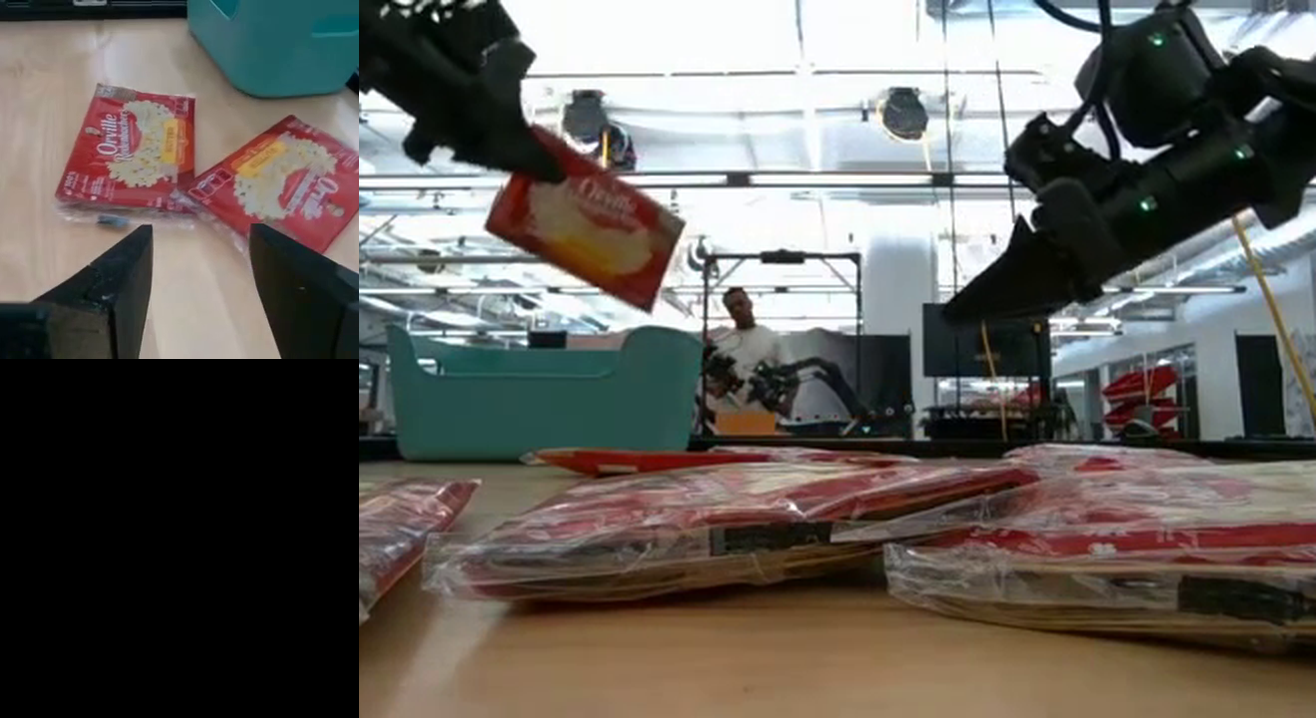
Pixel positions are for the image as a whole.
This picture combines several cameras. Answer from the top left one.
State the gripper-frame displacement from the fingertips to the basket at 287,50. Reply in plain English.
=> To get to the basket at 287,50: 106 millimeters to the right, 65 millimeters up and 248 millimeters forward.
